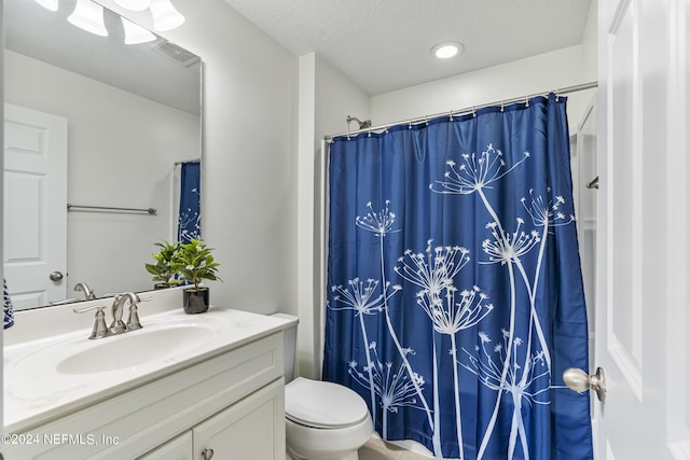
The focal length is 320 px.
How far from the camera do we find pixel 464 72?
2270mm

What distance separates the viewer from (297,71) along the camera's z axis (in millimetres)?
2055

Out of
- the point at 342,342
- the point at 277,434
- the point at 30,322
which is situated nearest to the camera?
the point at 30,322

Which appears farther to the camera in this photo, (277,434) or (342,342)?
(342,342)

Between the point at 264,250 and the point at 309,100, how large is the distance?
1.00m

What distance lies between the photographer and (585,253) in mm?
1583

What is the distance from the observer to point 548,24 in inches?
68.3

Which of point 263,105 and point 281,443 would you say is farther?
point 263,105

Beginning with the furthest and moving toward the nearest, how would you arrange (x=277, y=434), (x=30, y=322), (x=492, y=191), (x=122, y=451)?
1. (x=492, y=191)
2. (x=277, y=434)
3. (x=30, y=322)
4. (x=122, y=451)

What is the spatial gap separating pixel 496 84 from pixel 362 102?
0.98 m

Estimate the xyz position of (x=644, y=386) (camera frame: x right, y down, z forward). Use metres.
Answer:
(0.44, 0.23, 0.46)

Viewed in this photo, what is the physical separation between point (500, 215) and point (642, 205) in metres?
1.13

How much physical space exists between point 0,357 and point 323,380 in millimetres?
1921

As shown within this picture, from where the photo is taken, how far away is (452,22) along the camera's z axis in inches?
67.9

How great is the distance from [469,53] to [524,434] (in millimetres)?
2158

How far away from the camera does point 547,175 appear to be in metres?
1.46

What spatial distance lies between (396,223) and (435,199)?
256 millimetres

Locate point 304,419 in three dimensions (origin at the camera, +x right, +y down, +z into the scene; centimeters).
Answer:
(-18, 85, 142)

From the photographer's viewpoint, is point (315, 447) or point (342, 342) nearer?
point (315, 447)

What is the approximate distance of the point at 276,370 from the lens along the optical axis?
3.96 feet

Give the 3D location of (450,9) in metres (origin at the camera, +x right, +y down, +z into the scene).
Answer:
(0.54, -1.14, 1.63)

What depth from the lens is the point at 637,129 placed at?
51cm

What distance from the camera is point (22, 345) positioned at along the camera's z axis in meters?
0.96
